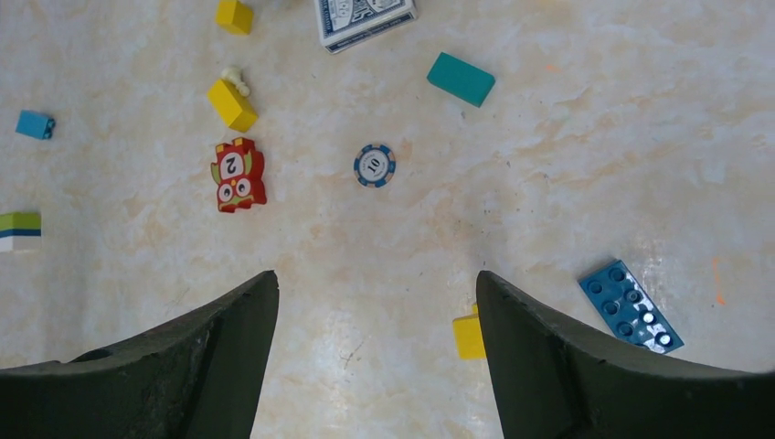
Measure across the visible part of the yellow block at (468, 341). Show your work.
Real size ≈ 2.7 cm
Edge pixels: (464, 316), (472, 360)
Size in the image = √((472 − 464)² + (360 − 316)²) = 45 px
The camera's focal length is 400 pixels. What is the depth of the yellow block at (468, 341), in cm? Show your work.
Distance from the camera = focal length × real size / size in the image = 400 × 2.7 / 45 = 24.0 cm
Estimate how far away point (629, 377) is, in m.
0.06
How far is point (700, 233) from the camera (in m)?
0.26
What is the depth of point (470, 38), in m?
0.33
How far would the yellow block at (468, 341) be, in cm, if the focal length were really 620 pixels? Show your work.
Distance from the camera = focal length × real size / size in the image = 620 × 2.7 / 45 = 37.2 cm
